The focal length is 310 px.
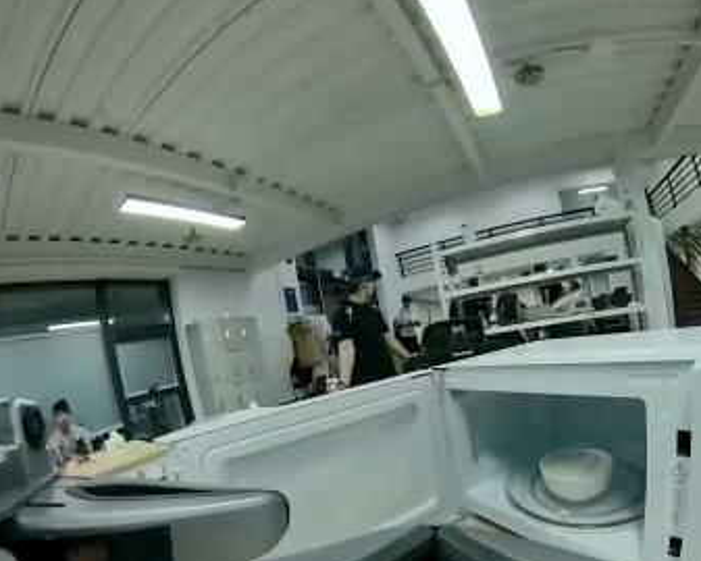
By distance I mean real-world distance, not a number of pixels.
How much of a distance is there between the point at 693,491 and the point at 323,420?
372 mm

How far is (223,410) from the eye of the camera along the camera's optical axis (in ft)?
12.538

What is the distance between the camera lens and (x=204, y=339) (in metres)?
3.894

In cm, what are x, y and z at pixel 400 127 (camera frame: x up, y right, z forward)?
(136.4, 38.3, 277.6)

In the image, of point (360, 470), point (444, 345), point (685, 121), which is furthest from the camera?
point (685, 121)

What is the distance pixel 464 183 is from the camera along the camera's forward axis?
11.427 ft

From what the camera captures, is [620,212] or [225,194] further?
[225,194]

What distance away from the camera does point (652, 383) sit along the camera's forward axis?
0.159m

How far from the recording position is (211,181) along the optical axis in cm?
286.7

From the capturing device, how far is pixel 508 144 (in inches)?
118.32

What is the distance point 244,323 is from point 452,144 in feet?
11.063

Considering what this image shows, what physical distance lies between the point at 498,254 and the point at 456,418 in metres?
3.092

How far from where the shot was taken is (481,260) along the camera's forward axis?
124.90 inches

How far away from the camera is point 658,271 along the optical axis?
7.129 feet

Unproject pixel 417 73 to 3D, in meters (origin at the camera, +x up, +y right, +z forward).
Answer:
(1.501, 0.391, 2.152)

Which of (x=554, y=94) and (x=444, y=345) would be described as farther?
(x=554, y=94)

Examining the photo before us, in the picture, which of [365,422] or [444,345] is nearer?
[365,422]

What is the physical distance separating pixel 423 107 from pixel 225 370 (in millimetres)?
3646

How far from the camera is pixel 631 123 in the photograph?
239.0cm

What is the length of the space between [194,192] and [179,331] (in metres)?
1.933

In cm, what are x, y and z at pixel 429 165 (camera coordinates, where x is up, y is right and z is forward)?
(128.8, 80.6, 341.7)

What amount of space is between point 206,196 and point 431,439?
345.9 cm

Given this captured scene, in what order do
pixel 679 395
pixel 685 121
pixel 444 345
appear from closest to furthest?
pixel 679 395 → pixel 444 345 → pixel 685 121
